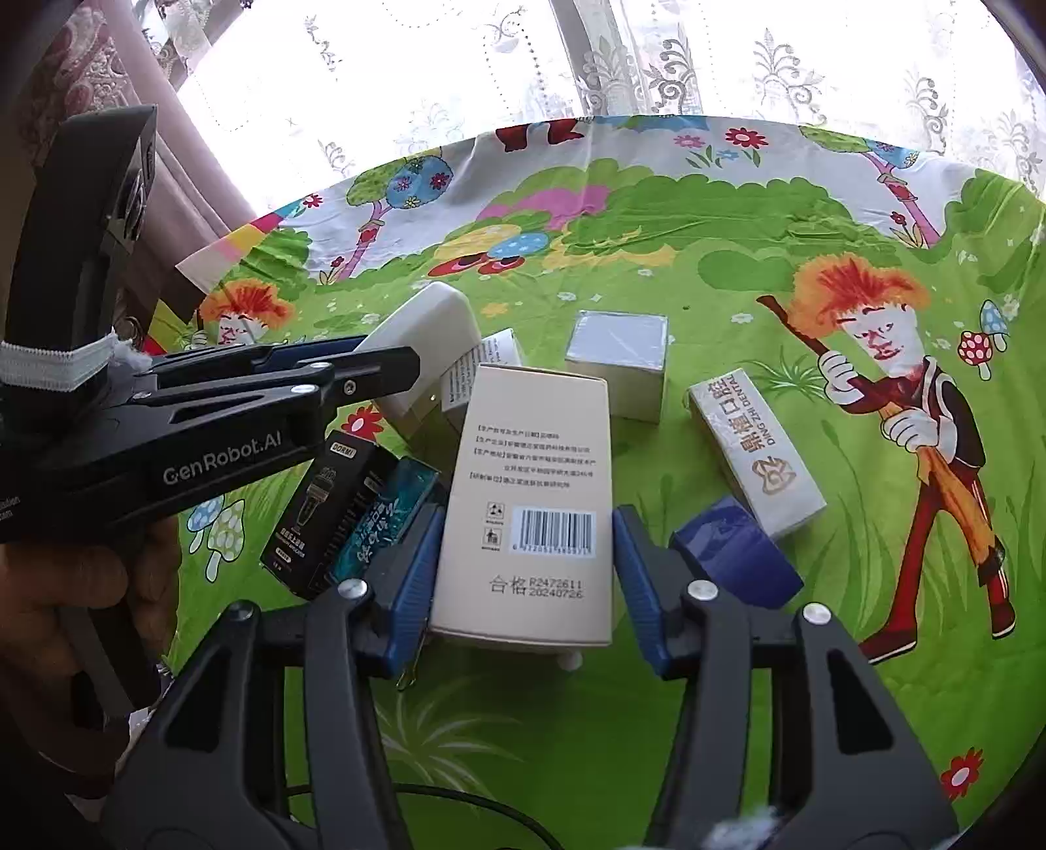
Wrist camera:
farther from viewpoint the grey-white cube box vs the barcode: The grey-white cube box.
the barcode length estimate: 23 mm.
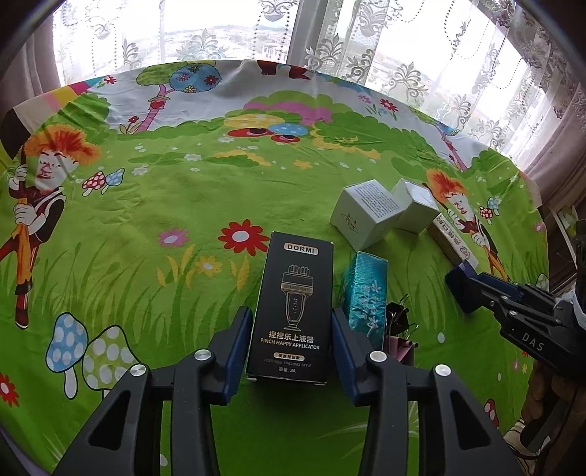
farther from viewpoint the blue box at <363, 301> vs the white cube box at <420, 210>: The white cube box.
